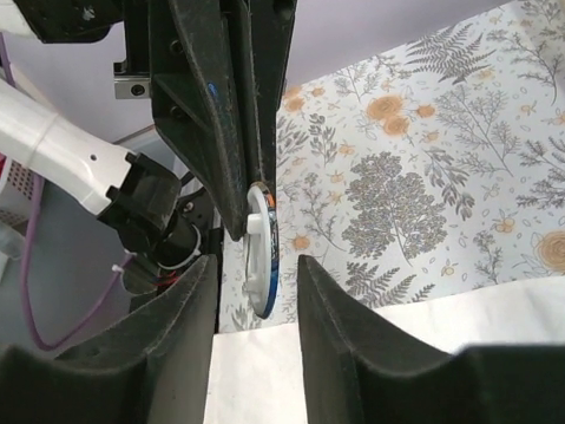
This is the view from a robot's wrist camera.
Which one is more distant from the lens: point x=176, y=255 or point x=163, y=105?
point x=176, y=255
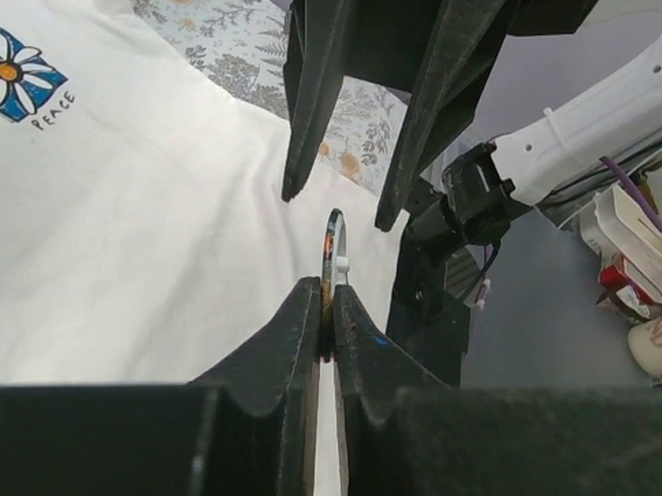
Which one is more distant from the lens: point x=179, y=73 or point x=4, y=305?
point x=179, y=73
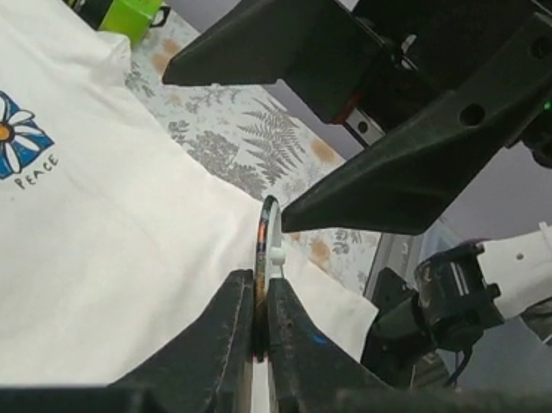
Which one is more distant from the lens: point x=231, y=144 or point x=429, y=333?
point x=231, y=144
